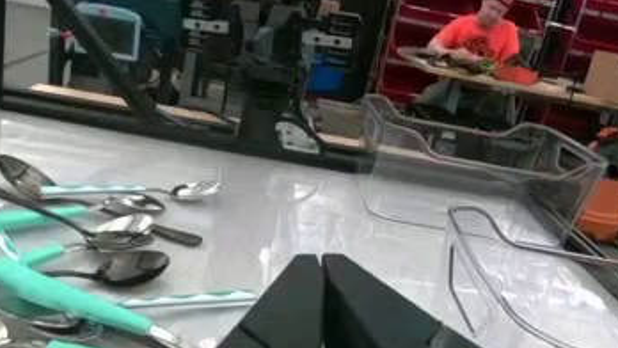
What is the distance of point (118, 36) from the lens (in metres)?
2.529

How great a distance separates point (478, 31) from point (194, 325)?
3449 mm

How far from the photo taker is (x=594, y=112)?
3.384 metres

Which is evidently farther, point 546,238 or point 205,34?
point 546,238

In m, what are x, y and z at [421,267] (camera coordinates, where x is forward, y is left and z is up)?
(0.545, -0.103, -0.087)

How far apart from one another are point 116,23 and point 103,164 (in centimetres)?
211.6

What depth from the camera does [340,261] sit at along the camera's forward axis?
0.102 metres

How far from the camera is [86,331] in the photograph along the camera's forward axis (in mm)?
339

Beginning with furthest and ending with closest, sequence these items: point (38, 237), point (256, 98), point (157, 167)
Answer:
point (256, 98) → point (157, 167) → point (38, 237)

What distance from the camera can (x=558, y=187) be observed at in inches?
27.90

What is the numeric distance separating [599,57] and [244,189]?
299.9cm

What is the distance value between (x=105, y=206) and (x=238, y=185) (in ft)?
0.565

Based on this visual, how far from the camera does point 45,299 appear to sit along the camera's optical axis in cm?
34.2

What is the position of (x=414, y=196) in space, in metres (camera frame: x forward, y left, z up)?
(0.731, -0.130, -0.028)

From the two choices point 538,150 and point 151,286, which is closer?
point 151,286

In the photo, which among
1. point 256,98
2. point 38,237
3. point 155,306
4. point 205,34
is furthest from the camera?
point 256,98

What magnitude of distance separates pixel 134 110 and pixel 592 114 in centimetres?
324.5

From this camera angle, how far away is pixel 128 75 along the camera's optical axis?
0.727 metres

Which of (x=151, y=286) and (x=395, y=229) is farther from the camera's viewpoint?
(x=395, y=229)

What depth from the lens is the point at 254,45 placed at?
548 mm

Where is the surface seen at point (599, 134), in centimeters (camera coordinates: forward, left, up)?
(321.7, -155.3, 21.6)

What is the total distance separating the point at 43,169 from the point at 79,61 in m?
2.405

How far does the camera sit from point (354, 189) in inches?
27.91
